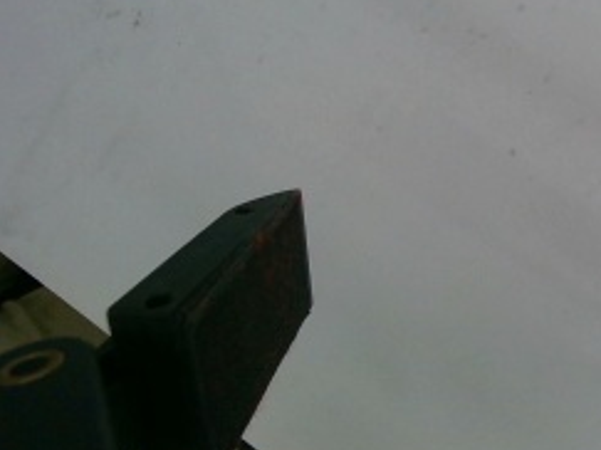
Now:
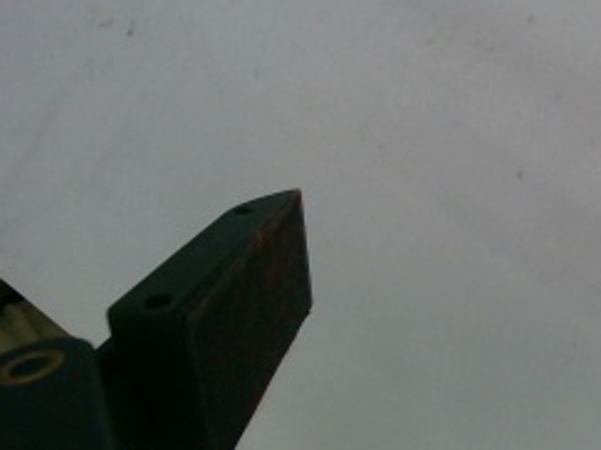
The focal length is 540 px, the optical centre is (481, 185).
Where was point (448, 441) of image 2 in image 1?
[448, 405]
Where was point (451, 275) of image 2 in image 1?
[448, 249]
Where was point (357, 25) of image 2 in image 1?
[356, 14]
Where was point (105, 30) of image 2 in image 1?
[111, 21]
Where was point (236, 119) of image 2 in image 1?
[240, 104]
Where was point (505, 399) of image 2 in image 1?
[501, 364]
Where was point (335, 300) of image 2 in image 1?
[338, 274]
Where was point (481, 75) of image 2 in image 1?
[474, 60]
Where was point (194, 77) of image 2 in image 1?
[199, 65]
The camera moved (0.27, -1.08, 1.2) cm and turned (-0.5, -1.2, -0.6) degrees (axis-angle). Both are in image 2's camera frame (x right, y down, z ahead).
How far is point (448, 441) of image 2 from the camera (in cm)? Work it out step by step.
In image 1: (448, 405)
Lens distortion: small
Without the rotation = (448, 405) rotated by (0.5, 1.2, 0.6) degrees = (457, 399)
Shift in y = 399 - 441 = -42 px
Pixels from centre = 399 - 185 = 214 px
Depth = (focal length * move down - pixels from centre * move ahead) / shift = (540 * (-1.08) - 214 * 1.2) / (-42) = (-583.2 - 256.8) / (-42) = -840 / (-42) = 20.0 cm
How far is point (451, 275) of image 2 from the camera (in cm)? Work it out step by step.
In image 1: (448, 249)
Lens distortion: small
Without the rotation = (448, 249) rotated by (0.5, 1.2, 0.6) degrees = (459, 244)
Shift in y = 244 - 275 = -31 px
Pixels from centre = 244 - 185 = 59 px
Depth = (focal length * move down - pixels from centre * move ahead) / shift = (540 * (-1.08) - 59 * 1.2) / (-31) = (-583.2 - 70.8) / (-31) = -654 / (-31) = 21.1 cm
